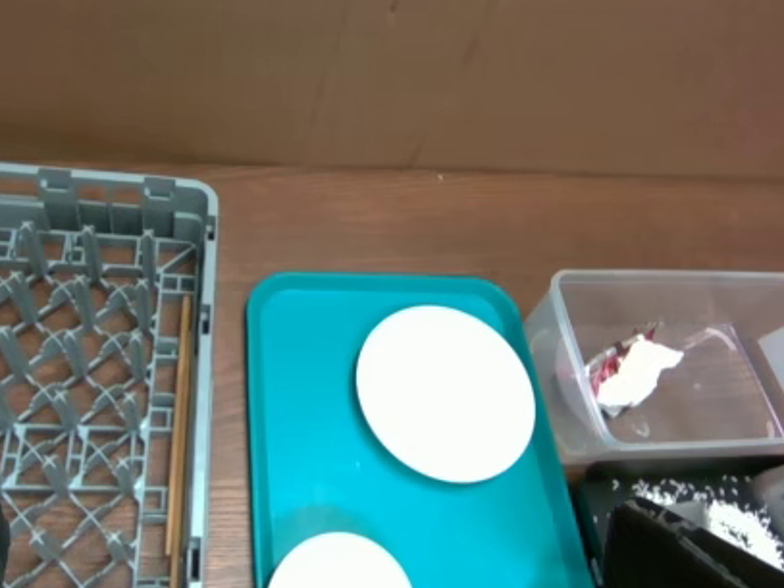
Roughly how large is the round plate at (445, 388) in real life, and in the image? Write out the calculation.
Real size ≈ 18.0 cm
Opposite edges: (445, 307), (445, 481)
Size in pixels = 481 - 307 = 174 px
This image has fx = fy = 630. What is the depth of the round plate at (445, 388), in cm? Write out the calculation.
Distance from the camera = focal length * real size / size in pixels = 630 * 18.0 / 174 = 65.2 cm
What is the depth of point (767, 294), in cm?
70.4
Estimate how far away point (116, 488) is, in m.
0.525
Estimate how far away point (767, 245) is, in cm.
85.1
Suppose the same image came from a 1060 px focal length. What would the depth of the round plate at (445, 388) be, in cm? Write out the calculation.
Distance from the camera = focal length * real size / size in pixels = 1060 * 18.0 / 174 = 109.7 cm
